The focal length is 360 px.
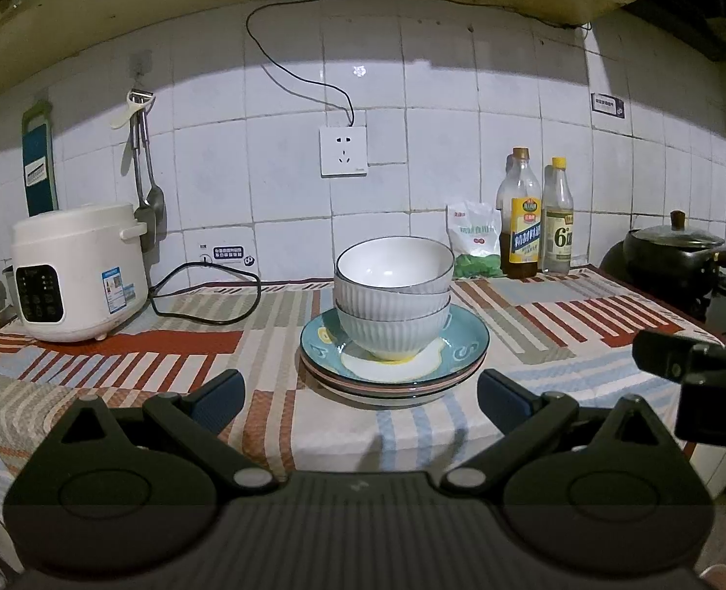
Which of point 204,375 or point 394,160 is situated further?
point 394,160

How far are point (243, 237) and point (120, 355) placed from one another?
335mm

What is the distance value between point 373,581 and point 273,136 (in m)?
0.69

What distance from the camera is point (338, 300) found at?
0.36m

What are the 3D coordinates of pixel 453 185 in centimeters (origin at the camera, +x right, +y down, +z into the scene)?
(17.8, -21.5, 67.9)

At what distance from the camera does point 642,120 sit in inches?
25.68

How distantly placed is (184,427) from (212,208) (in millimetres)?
652

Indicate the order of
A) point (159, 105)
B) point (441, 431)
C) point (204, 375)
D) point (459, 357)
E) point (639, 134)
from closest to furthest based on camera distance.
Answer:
point (441, 431), point (459, 357), point (204, 375), point (159, 105), point (639, 134)

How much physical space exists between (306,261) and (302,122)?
0.27 m

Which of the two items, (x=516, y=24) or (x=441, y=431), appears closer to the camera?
(x=441, y=431)

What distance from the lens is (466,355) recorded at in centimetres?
36.0

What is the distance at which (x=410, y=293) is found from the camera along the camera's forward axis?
0.32 m

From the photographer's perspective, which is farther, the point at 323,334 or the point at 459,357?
the point at 323,334

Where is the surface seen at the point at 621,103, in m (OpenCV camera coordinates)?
(0.644, -0.467, 0.636)

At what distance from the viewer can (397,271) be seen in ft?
1.31

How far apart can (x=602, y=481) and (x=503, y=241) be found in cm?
69.6

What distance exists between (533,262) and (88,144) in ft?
3.18

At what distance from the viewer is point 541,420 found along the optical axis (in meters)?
0.08

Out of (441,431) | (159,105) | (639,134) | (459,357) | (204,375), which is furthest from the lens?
(639,134)

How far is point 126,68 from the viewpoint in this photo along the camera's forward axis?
1.710ft

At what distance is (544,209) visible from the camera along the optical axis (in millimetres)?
679

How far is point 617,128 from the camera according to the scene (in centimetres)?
65.8

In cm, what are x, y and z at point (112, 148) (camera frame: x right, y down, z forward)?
(-51.6, -29.9, 57.5)
